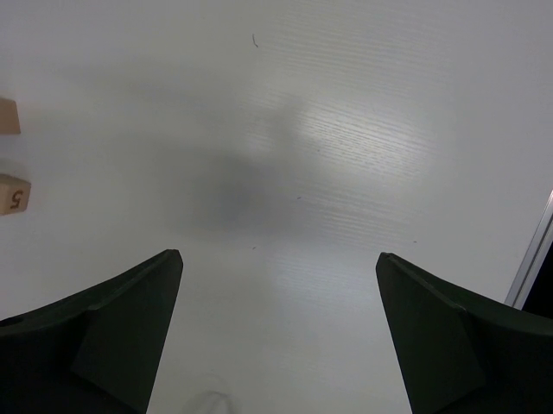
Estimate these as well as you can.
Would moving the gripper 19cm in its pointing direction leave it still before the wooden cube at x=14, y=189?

no

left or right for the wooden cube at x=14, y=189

The wooden cube at x=14, y=189? left.

